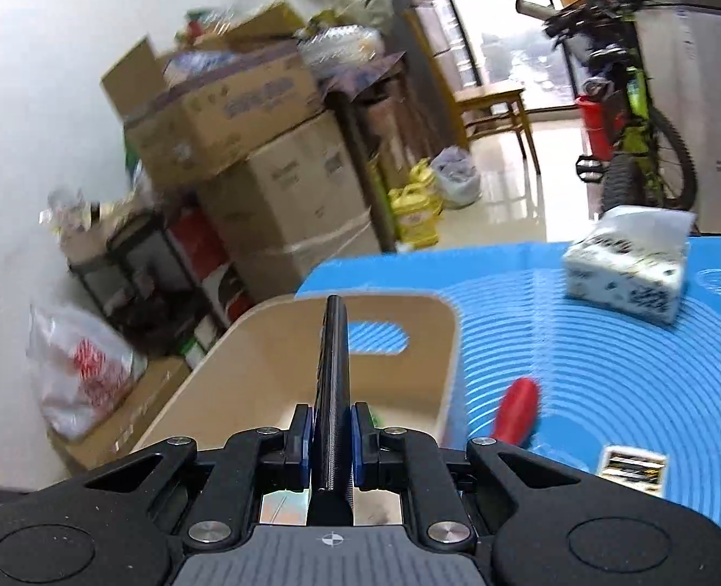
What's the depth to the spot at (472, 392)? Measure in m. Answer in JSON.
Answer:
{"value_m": 0.35}
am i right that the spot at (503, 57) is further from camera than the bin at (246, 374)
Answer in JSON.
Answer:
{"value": true}
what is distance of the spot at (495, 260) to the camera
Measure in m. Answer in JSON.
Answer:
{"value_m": 0.50}
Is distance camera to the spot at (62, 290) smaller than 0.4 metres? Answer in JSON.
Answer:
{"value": false}
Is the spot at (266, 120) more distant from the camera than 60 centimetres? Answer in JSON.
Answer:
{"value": true}
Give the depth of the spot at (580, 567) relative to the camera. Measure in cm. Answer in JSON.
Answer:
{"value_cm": 4}
